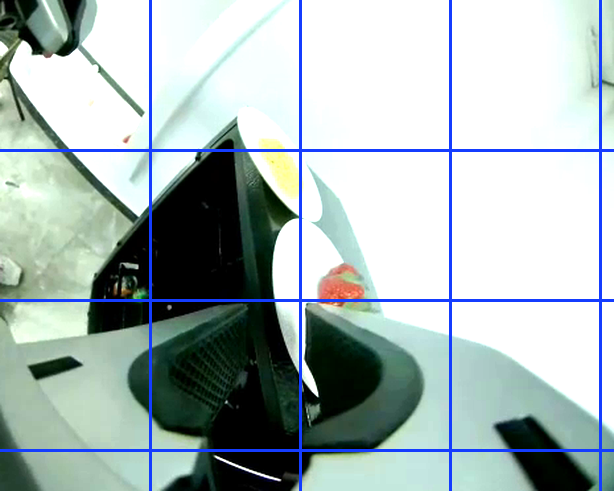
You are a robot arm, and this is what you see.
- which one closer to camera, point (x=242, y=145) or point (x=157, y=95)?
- The closer one is point (x=242, y=145).
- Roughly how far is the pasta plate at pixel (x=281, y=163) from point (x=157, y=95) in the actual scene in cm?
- About 68.0cm apart.
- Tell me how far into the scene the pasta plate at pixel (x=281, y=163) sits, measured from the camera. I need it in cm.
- The depth is 21.2cm.
